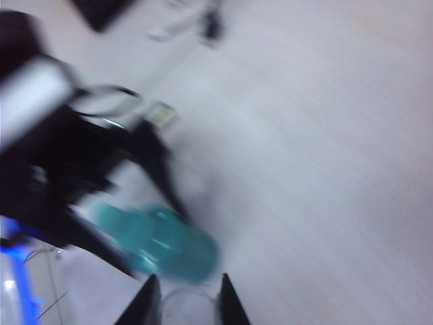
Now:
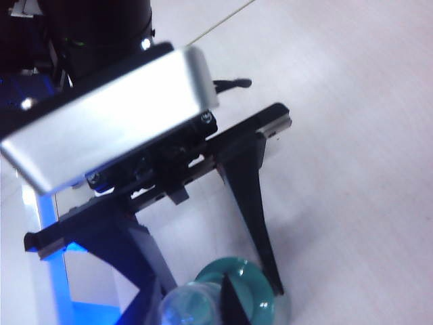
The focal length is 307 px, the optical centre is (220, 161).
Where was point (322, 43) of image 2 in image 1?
[221, 89]
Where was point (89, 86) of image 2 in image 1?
moved
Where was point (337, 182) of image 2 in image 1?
[241, 195]
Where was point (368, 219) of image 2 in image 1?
[265, 220]
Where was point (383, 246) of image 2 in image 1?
[277, 239]
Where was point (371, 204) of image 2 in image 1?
[266, 207]
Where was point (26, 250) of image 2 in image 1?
moved
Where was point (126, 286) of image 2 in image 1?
[84, 324]
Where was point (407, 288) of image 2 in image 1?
[298, 270]
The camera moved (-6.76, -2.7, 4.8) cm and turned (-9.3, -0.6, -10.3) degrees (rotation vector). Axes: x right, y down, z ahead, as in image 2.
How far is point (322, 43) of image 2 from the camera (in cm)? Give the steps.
Match in image 1: (221, 89)
Lens distortion: small
Corrected for the turn = (221, 89) rotated by (9.3, 0.6, 10.3) degrees = (243, 36)
Parallax in x = 243 - 322 = -79 px
Pixels from centre = 243 - 220 = 23 px
Depth = (focal length * move right - pixels from centre * move ahead) / parallax = (307 * (-6.76) - 23 * 4.8) / (-79) = (-2075.32 - 110.4) / (-79) = -2185.72 / (-79) = 27.7 cm
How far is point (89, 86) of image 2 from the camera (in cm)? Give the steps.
Match in image 1: it moved, so can't triangulate
Depth: about 9.2 cm
